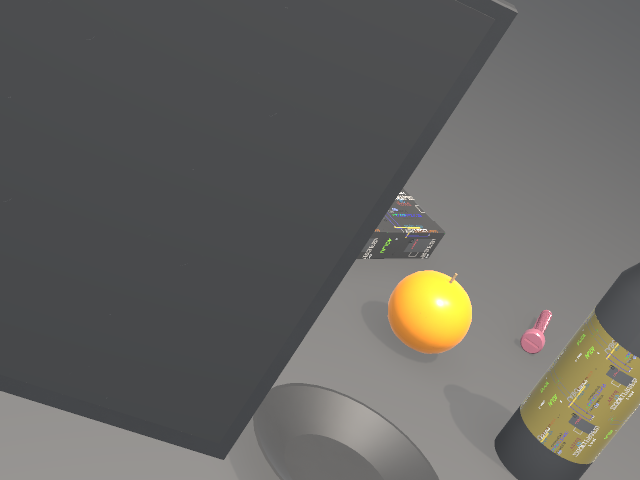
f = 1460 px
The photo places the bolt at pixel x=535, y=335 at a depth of 139.8 cm.
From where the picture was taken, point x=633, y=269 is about 115.2 cm away.
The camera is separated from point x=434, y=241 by 144.8 cm.
